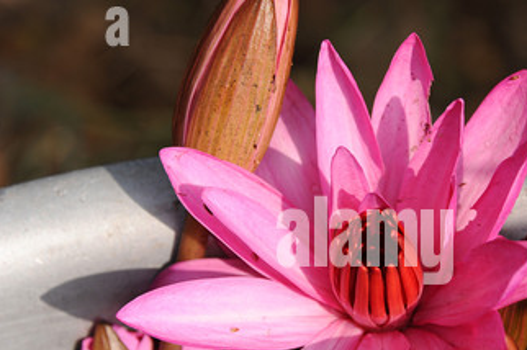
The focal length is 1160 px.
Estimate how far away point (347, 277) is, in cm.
34.6
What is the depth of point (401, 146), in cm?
37.0
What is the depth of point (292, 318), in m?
0.354
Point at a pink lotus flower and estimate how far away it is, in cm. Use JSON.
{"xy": [360, 298], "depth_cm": 34.6}
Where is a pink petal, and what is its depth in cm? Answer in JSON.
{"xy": [228, 314], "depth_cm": 34.4}
